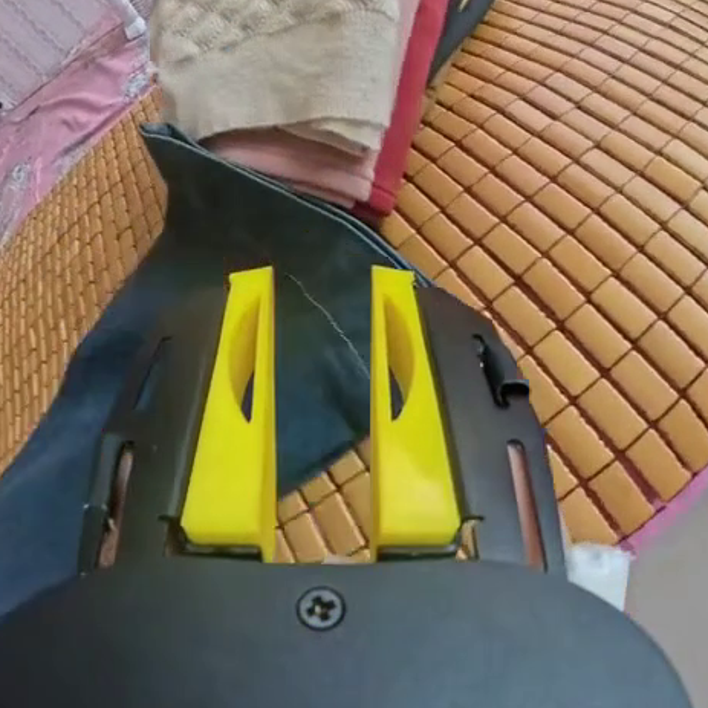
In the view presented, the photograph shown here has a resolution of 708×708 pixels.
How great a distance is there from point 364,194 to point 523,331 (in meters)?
0.127

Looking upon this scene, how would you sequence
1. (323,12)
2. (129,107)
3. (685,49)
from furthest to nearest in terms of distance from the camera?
(129,107)
(685,49)
(323,12)

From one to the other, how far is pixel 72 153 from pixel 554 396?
861 mm

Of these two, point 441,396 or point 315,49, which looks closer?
point 441,396

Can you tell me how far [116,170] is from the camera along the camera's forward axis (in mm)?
529

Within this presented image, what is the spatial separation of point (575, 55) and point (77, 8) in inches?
69.65

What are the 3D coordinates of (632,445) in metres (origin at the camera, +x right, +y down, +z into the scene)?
(0.148, 0.054, 0.205)

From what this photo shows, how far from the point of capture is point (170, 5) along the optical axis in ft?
0.748

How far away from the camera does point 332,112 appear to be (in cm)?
20.2

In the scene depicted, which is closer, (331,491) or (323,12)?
(323,12)

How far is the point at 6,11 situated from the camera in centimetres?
89.8

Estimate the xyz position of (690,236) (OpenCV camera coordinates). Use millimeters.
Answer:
(212, -62, 214)

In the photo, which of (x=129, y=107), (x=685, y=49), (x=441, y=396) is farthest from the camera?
(x=129, y=107)

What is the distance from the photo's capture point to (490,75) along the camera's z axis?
314 mm

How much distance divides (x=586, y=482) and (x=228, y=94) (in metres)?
0.308

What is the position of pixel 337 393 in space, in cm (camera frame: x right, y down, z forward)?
(-1.1, 2.5, 27.2)

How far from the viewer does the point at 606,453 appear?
20.9cm

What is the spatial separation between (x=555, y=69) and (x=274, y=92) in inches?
9.83

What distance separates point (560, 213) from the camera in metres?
0.255

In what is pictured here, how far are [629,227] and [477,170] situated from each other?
116 mm

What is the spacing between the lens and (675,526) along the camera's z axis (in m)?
0.185

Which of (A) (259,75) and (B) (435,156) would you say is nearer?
(A) (259,75)

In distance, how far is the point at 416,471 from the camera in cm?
7.3
